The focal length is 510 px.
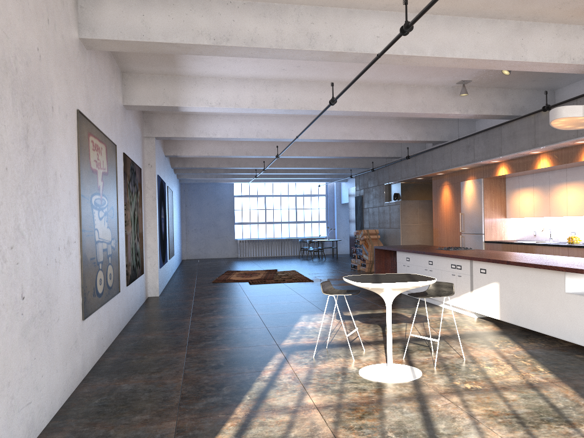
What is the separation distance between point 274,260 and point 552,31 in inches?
649

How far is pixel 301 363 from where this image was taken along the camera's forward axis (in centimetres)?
545

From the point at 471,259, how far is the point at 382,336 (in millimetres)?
1936

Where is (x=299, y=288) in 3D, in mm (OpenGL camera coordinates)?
(-321, -1374, -11799)

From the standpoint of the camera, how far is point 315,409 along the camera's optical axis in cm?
407

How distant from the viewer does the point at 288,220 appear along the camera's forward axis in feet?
81.8

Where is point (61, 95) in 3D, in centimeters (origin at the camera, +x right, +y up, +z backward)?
(-225, 120, -451)

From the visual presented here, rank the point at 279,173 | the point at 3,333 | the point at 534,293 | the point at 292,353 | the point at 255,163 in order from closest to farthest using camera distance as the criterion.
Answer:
the point at 3,333 → the point at 292,353 → the point at 534,293 → the point at 255,163 → the point at 279,173

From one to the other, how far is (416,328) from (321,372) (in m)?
2.40

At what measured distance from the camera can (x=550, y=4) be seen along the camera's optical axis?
5815mm

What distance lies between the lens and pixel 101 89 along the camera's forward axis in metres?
6.31

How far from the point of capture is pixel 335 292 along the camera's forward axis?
5907 millimetres

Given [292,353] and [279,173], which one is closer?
[292,353]

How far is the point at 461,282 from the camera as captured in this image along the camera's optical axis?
8.03m

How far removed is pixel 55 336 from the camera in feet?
13.6

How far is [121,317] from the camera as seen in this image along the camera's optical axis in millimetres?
7447

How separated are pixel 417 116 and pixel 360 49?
3.81m

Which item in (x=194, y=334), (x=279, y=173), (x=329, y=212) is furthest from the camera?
(x=329, y=212)

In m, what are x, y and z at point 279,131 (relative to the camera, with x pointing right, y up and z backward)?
(-0.77, 2.24, -11.49)

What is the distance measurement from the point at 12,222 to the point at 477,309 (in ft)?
20.7

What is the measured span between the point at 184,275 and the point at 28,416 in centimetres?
1254

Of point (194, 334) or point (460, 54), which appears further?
point (194, 334)

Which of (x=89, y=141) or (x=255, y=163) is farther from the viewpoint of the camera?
(x=255, y=163)
